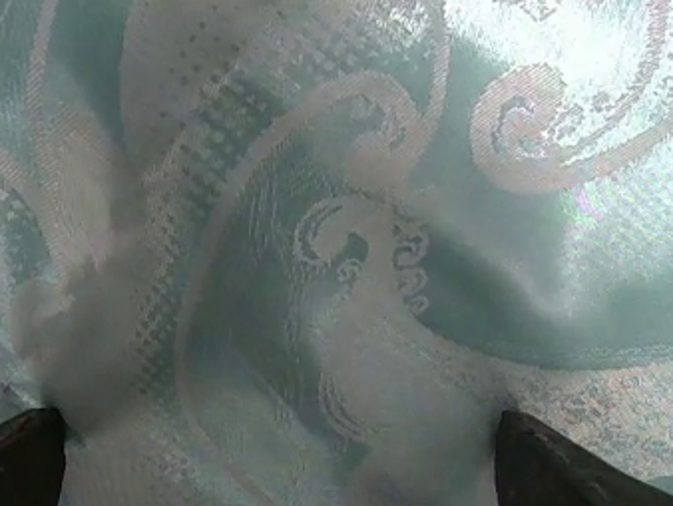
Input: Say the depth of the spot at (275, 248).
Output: 131 mm
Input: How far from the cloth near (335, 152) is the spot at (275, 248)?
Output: 19 mm
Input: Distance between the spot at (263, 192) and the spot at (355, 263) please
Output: 19 mm
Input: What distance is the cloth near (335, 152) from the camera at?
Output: 127 mm
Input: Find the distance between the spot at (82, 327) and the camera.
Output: 136 mm
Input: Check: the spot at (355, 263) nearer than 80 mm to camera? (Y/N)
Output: N
